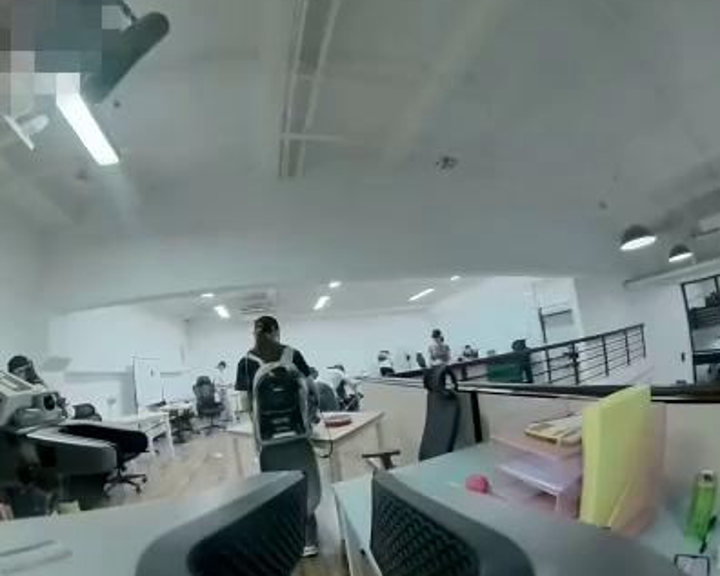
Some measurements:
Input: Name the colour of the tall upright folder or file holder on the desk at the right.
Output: Yellow
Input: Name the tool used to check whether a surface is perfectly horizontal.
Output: A spirit level
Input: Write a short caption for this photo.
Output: A person wearing a backpack stands by a table in a bright open-plan office.
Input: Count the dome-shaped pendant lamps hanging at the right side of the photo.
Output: There are two dome-shaped pendant lamps.
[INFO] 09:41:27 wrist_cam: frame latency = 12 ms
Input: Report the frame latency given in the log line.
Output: The frame latency is 12 ms.
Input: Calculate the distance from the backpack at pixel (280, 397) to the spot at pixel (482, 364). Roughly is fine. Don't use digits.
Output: three hundred centimetres
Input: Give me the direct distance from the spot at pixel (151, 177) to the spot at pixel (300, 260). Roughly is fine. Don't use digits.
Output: one hundred ninety-four centimetres
